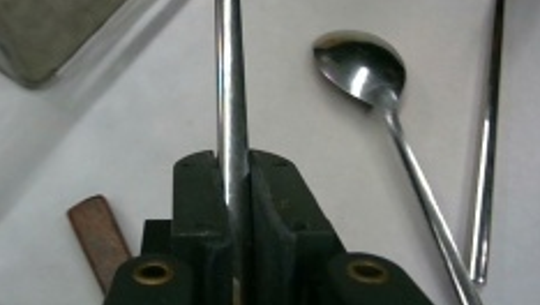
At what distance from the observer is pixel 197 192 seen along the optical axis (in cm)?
9.0

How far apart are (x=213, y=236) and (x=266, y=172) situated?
0.080 feet

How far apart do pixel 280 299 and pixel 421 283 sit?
0.13 metres

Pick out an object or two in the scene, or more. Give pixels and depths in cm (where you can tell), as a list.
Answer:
- spoon [361, 72]: 22.7 cm
- thin metal rod [229, 28]

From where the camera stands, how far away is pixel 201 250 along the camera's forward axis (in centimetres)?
7.7

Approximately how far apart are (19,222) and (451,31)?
0.701 ft

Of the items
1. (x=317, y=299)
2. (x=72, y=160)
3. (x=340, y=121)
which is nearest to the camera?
(x=317, y=299)

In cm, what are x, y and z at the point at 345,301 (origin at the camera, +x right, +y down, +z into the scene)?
(0.9, 1.9, 6.7)

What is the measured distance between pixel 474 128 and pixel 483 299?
73 millimetres

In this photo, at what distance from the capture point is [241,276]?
0.09 meters

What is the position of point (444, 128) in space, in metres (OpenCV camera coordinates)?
(0.073, -0.010, 0.229)

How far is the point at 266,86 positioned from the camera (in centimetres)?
22.7

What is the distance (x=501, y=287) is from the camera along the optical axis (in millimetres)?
200

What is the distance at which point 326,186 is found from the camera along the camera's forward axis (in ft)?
0.69

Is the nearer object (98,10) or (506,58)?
(98,10)

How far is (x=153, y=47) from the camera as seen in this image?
9.03 inches

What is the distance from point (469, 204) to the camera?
21.3cm

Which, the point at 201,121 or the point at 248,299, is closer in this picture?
the point at 248,299
